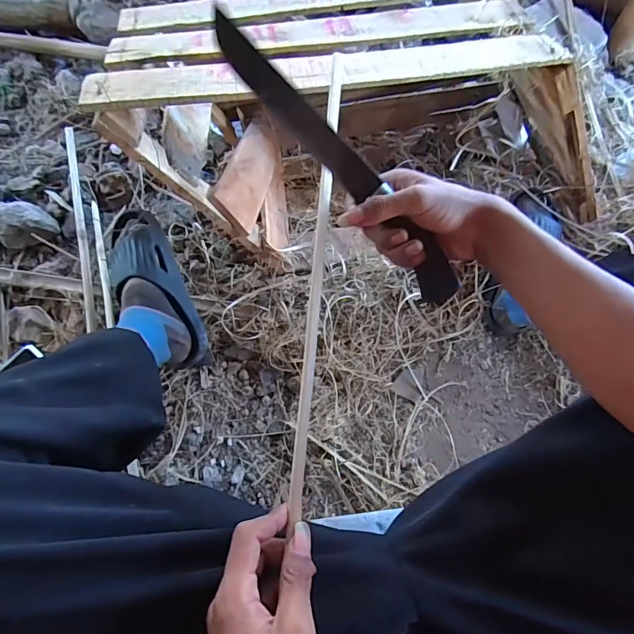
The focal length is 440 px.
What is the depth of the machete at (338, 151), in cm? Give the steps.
Edge pixels: (213, 7), (452, 297)
Physical size ≈ 32.6 cm
Size in pixels = √((452 − 213)² + (297 − 7)²) = 376 px
Depth = focal length × physical size ÷ size in pixels = 440 × 32.6 ÷ 376 = 38.1 cm
